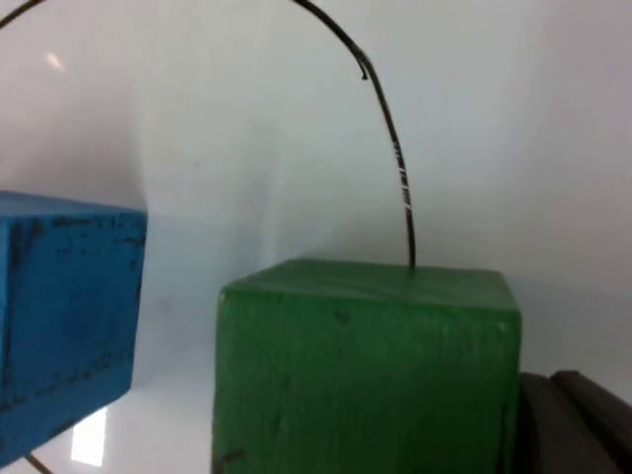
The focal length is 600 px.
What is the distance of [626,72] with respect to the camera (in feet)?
0.434

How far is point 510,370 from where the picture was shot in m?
0.100

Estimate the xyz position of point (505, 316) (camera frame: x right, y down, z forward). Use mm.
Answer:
(31, 10, 100)

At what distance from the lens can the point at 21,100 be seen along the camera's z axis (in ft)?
0.548

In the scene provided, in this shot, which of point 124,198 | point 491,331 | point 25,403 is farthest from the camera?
point 124,198

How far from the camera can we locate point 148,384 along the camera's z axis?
16.3cm

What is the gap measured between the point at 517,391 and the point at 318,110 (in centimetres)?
8.2

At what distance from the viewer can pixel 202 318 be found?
15.8 centimetres

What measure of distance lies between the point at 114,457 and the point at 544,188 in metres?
0.132

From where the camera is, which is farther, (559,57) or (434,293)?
(559,57)

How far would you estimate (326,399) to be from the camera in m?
0.105

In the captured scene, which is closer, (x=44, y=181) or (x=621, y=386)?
(x=621, y=386)

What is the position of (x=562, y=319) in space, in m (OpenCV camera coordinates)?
(0.056, 0.015, 0.138)

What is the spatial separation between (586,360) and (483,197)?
44 millimetres

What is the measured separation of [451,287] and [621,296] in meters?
0.046

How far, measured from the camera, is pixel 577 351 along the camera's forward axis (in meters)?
0.138

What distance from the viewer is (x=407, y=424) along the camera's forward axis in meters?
0.102

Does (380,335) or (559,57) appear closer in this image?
(380,335)

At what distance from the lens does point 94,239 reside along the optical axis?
0.450 feet

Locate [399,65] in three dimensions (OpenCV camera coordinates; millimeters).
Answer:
(20, -45, 143)

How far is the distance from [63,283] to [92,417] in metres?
0.055

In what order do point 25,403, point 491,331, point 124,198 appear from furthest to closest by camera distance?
point 124,198
point 25,403
point 491,331

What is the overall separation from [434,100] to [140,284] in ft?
0.291
